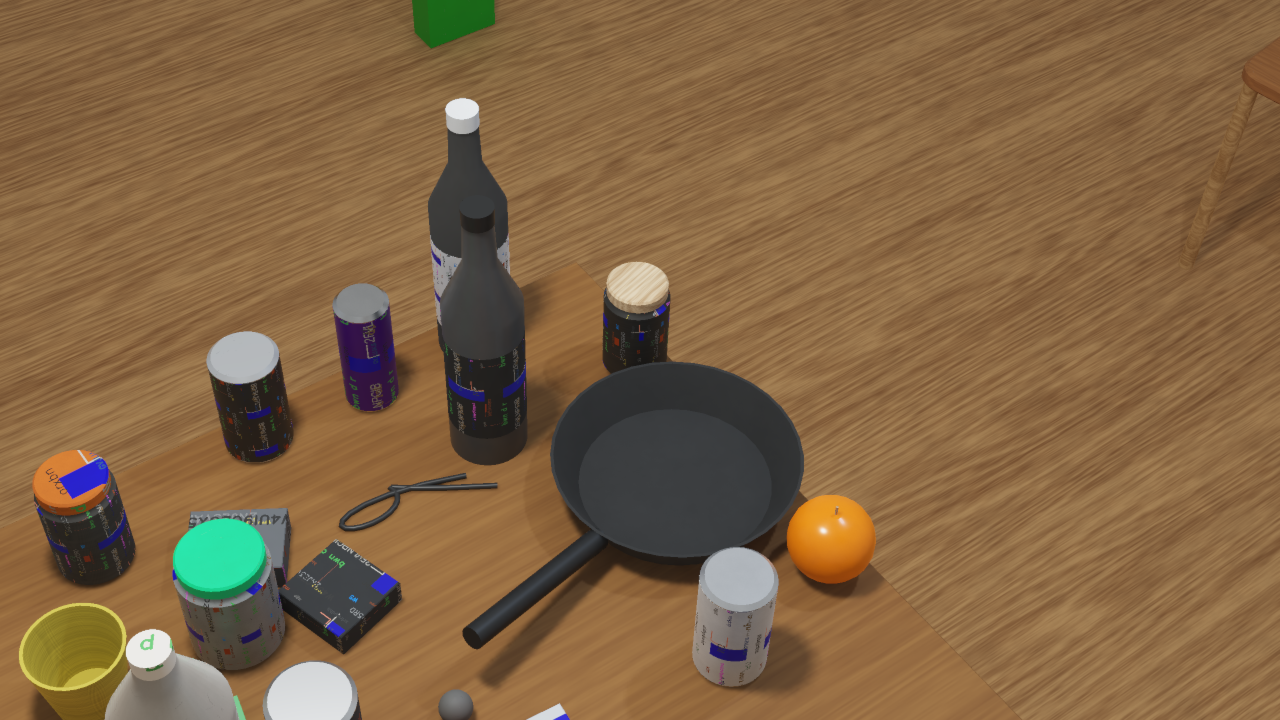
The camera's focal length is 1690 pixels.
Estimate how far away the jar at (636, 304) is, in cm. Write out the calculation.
True span ≈ 10.3 cm
Opposite edges: (635, 365), (637, 262)
Span in the image = √((637 - 635)² + (365 - 262)²) = 103 px
Distance = focal length × true span / span in the image = 1690 × 10.3 / 103 = 169.0 cm
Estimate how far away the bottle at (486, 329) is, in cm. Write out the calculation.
True span ≈ 7.4 cm
Opposite edges: (442, 332), (524, 327)
Span in the image = √((524 - 442)² + (332 - 327)²) = 82 px
Distance = focal length × true span / span in the image = 1690 × 7.4 / 82 = 152.5 cm
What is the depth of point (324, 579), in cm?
150.7
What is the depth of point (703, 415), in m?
1.684
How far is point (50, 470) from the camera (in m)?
1.466
